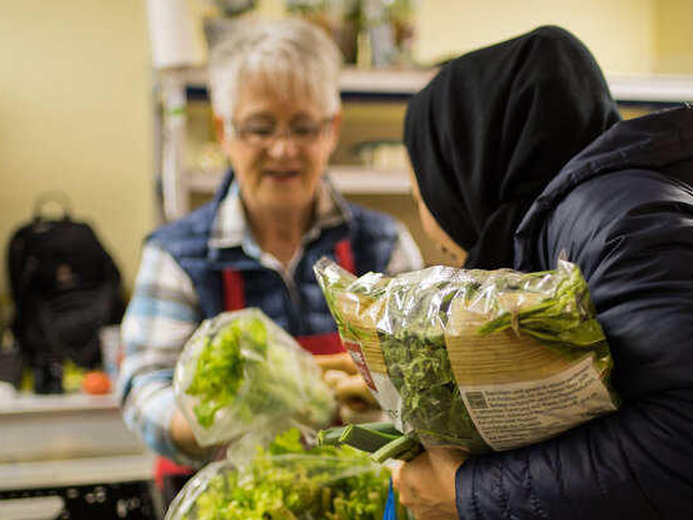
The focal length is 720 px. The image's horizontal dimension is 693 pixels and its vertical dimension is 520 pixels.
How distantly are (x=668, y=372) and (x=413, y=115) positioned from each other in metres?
0.55

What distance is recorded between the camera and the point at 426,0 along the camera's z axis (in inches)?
133

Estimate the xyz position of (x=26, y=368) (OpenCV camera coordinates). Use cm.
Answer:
(-125, 42, 284)

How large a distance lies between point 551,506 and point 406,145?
0.56 m

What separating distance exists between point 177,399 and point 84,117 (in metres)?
2.42

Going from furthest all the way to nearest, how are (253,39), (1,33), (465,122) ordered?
(1,33) → (253,39) → (465,122)

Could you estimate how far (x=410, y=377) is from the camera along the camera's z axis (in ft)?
2.18

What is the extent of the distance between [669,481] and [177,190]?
6.91ft

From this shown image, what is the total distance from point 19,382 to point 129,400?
58.6 inches

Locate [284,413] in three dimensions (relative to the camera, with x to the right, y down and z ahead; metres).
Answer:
(-0.09, 0.23, 1.06)

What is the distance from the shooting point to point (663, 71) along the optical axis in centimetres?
308

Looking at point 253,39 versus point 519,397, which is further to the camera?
point 253,39

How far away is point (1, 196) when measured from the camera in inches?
122

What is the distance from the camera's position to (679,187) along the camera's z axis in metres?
0.67

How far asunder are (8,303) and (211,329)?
2.38 metres

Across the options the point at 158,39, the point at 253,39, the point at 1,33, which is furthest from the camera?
the point at 1,33

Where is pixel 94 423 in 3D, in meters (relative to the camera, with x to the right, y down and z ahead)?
(-0.91, 0.59, 2.62)

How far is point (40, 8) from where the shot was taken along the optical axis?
308cm

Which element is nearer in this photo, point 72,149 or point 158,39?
point 158,39

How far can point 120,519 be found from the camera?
48.7 inches

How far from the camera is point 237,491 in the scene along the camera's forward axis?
0.95 metres

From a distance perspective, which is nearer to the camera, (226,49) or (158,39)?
(226,49)

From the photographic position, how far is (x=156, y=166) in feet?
10.2
